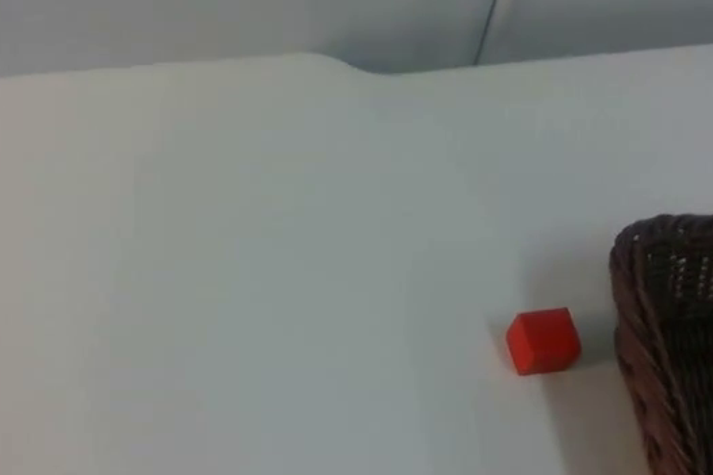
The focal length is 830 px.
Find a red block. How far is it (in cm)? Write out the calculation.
Position in the image: (541, 337)
Edges: (508, 346), (578, 336)
Span in the image = sqrt((578 - 508)^2 + (346 - 336)^2) = 71 px
Actual span: about 3.9 cm
Distance = focal length * actual span / span in the image = 830 * 3.9 / 71 = 45.6 cm
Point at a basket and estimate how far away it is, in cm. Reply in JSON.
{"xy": [694, 278], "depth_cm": 47.6}
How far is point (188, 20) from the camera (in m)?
0.535
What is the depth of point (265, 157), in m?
0.531
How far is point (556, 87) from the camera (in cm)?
59.2
